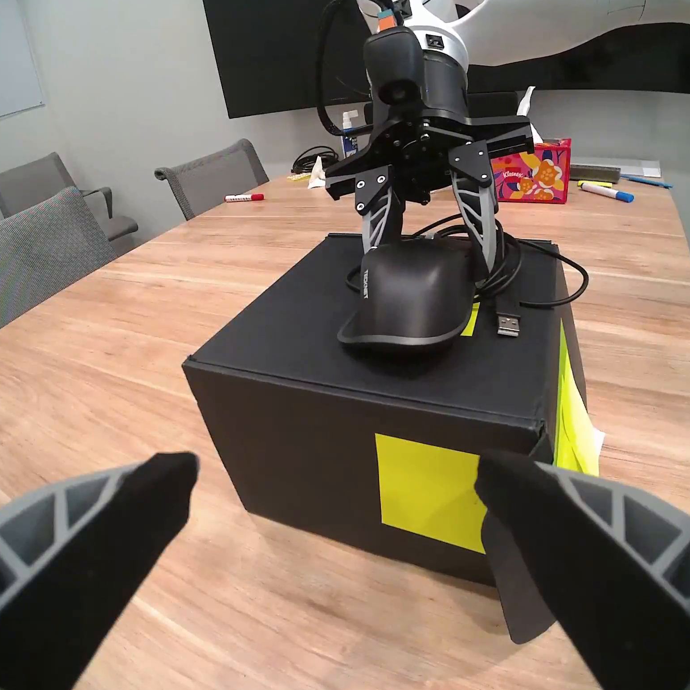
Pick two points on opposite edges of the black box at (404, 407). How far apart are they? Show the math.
Actual span ≈ 21.2 cm
Edge pixels: (207, 342), (553, 456)
Span in pixels = sqrt((553 - 207)^2 + (456 - 342)^2) = 364 px
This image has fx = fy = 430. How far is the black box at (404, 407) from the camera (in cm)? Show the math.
Distance = focal length * actual span / span in pixels = 430 * 21.2 / 364 = 25.0 cm
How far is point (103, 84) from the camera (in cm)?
191.1
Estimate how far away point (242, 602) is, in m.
0.286
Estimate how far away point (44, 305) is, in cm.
80.7
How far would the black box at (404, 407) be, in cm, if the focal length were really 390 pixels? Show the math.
Distance = focal length * actual span / span in pixels = 390 * 21.2 / 364 = 22.7 cm
